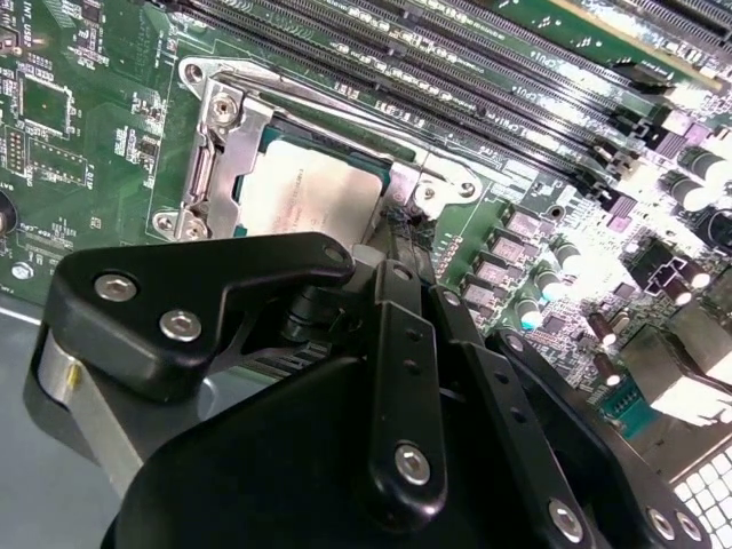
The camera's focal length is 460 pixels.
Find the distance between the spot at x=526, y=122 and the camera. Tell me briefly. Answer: The camera is separated from the spot at x=526, y=122 by 13.8cm.
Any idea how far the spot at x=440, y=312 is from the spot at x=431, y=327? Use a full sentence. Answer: The distance from the spot at x=440, y=312 to the spot at x=431, y=327 is 1.7cm.
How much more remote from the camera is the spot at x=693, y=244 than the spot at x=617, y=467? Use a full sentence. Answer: The camera's distance to the spot at x=693, y=244 is greater than its distance to the spot at x=617, y=467 by 6.9cm.
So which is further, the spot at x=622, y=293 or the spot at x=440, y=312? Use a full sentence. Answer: Between the spot at x=622, y=293 and the spot at x=440, y=312, the greater distance from the camera belongs to the spot at x=622, y=293.
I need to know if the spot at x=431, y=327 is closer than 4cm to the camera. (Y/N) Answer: N
